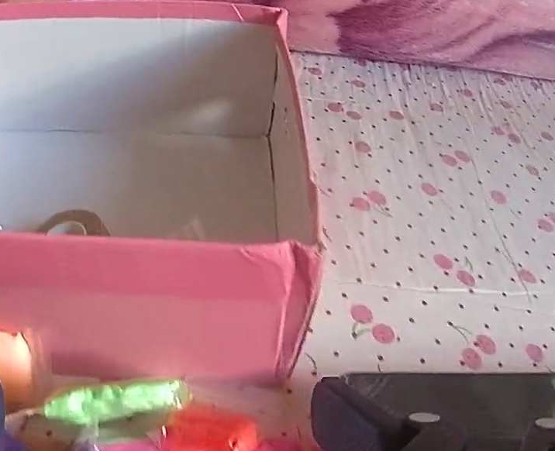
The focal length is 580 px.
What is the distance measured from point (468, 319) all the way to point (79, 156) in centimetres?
27.6

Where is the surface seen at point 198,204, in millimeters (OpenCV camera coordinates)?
(-49, -14, 362)

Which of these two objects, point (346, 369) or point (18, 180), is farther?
point (18, 180)

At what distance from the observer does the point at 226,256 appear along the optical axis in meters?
0.208

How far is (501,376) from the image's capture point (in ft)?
0.878

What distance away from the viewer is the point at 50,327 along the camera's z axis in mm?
237

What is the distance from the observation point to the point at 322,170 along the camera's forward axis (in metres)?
0.407

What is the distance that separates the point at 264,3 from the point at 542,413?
1.219ft

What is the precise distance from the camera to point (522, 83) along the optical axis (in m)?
0.544

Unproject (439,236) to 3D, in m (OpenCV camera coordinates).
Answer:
(0.109, 0.007, 0.376)

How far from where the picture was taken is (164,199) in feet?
1.187

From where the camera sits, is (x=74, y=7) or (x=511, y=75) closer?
(x=74, y=7)

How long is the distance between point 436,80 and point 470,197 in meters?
0.162

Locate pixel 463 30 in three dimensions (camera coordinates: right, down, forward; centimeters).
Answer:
(17.3, -17.4, 48.4)

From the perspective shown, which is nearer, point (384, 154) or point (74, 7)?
point (74, 7)

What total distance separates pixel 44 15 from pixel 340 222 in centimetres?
23.1

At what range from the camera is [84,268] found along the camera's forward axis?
209mm

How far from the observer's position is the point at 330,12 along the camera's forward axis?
0.470m

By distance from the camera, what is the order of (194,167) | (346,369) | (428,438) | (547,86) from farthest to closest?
(547,86), (194,167), (346,369), (428,438)

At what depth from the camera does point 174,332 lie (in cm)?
24.4

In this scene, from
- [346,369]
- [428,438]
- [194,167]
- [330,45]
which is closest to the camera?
[428,438]

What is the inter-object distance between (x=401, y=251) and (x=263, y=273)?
168 millimetres

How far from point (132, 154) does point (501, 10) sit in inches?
13.73
